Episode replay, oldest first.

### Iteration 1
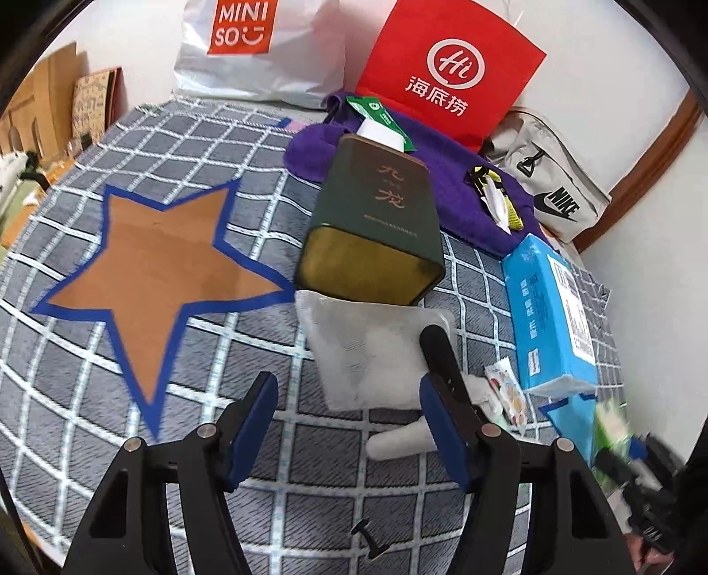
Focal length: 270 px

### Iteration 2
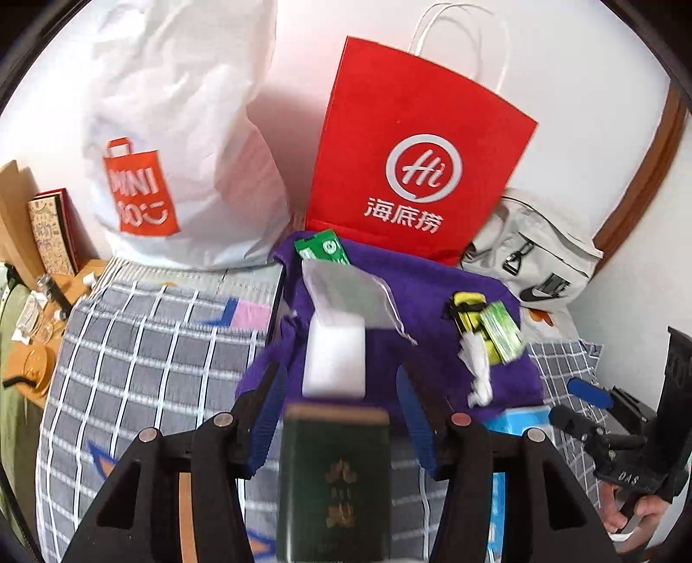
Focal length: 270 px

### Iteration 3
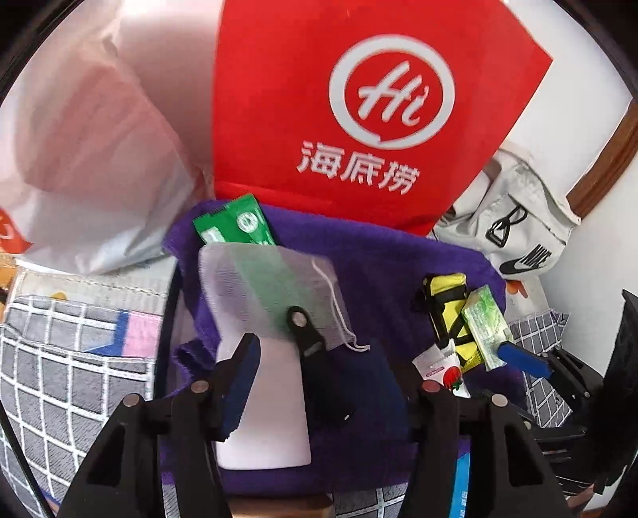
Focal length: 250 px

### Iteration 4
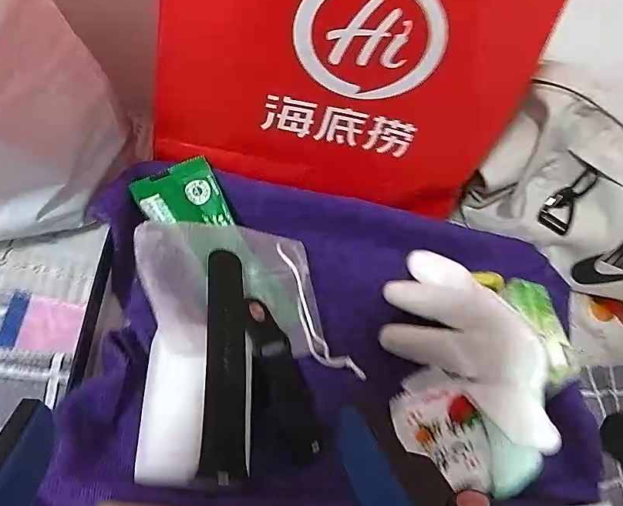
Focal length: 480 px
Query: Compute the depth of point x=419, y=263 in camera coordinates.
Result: Roughly 31.2 centimeters.
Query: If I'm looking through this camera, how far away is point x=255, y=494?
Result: 20.1 centimeters or so.
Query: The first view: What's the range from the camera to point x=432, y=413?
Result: Somewhere near 9.6 centimeters.
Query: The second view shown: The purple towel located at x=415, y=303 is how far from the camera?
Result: Depth: 33.8 centimeters.
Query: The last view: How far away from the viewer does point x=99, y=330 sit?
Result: Looks like 22.5 centimeters.
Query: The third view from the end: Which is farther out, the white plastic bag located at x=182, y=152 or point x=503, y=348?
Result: It's point x=503, y=348.
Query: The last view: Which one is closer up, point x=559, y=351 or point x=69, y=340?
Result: I'd say point x=69, y=340.
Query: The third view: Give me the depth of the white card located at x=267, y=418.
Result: Approximately 11.8 centimeters.
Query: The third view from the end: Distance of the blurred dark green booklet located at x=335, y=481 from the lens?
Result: It's about 14.7 centimeters away.
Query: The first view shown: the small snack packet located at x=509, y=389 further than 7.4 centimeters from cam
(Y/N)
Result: Y
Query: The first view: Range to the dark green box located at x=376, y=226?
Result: Roughly 13.6 centimeters from the viewpoint.
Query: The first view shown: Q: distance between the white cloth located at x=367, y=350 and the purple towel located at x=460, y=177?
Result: 33.9 centimeters or so.
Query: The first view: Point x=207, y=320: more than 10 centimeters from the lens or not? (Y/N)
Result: Y
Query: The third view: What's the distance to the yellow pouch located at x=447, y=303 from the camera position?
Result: Approximately 22.0 centimeters.
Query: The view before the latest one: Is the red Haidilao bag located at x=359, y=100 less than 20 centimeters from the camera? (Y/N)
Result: Y
